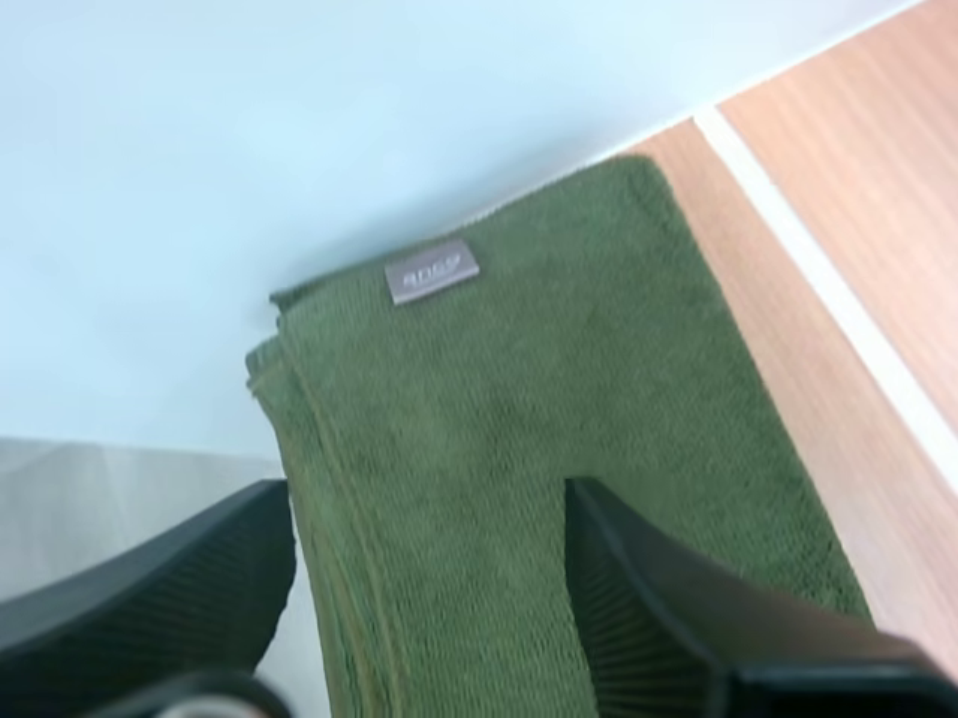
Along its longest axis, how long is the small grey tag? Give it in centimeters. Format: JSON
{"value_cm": 3.3}

